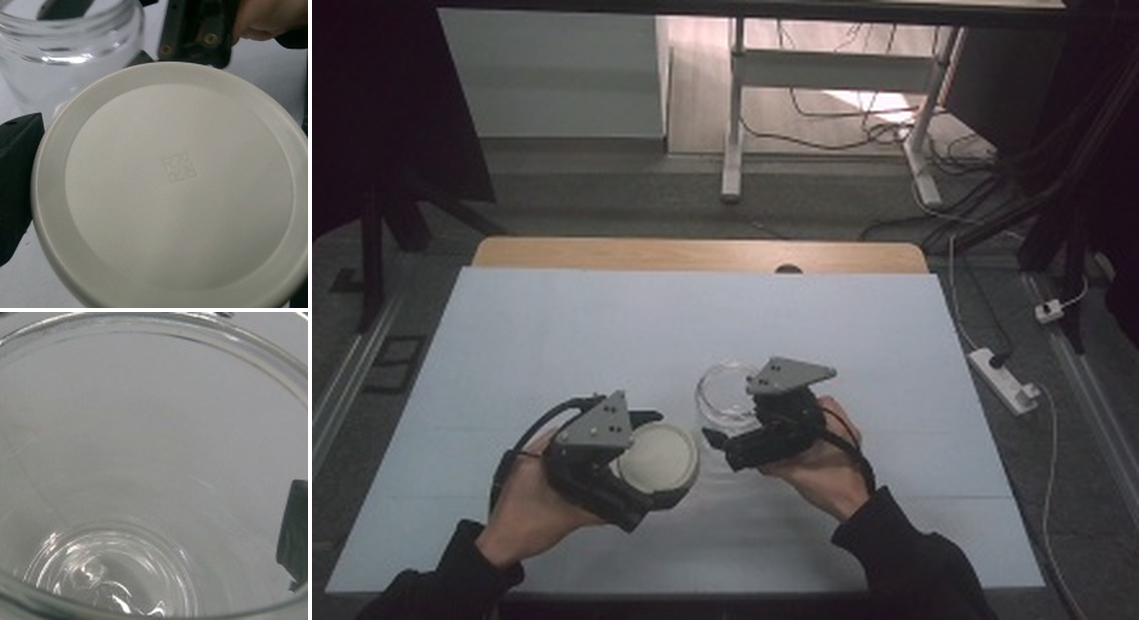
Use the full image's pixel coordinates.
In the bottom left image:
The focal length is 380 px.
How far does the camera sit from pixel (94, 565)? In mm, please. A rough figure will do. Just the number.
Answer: 177
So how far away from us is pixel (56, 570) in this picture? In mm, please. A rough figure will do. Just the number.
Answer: 172
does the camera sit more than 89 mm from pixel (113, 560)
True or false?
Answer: True.
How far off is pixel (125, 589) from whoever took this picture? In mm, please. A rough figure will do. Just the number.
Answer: 172
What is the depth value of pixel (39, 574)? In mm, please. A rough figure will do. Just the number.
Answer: 171
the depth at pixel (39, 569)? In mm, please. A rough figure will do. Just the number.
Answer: 173
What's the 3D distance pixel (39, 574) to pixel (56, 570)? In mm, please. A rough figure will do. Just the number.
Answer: 8
